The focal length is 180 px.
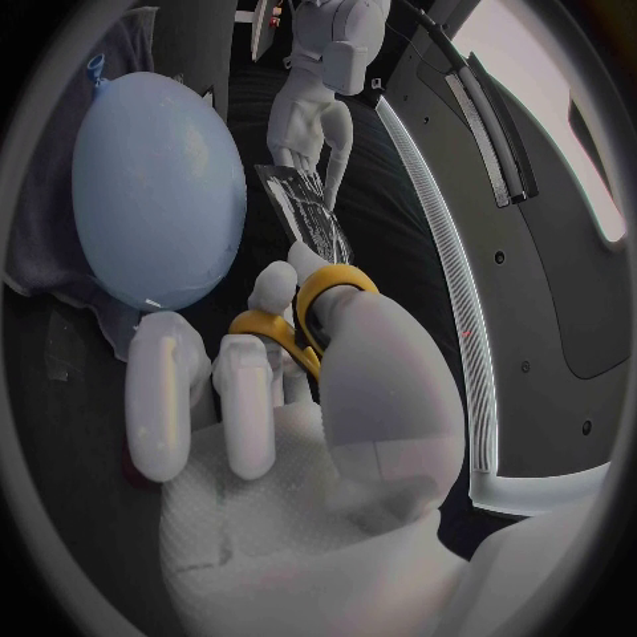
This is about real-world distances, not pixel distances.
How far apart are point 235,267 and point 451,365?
1.439 m

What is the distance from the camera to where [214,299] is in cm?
61.9

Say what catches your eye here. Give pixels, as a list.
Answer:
- yellow scissor handles [313,312]
- packet [307,211]

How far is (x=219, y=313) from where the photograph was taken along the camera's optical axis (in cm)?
61.4

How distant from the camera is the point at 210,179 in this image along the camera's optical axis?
0.104m

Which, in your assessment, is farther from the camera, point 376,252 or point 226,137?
point 376,252

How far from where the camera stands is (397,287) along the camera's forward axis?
1.001m

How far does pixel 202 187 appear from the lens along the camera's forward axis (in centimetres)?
10.0

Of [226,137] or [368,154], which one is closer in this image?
[226,137]

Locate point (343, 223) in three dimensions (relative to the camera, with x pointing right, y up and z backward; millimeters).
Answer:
(171, 429, -958)

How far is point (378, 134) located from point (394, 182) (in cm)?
78.5

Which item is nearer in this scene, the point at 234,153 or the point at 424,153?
the point at 234,153

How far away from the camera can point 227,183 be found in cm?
12.2

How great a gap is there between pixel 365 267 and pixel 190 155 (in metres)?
0.938

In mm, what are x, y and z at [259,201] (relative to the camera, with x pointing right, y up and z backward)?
(-266, 466, -797)

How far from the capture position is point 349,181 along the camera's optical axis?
1096mm

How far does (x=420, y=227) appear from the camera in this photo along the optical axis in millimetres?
1307

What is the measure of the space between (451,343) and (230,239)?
4.886 ft
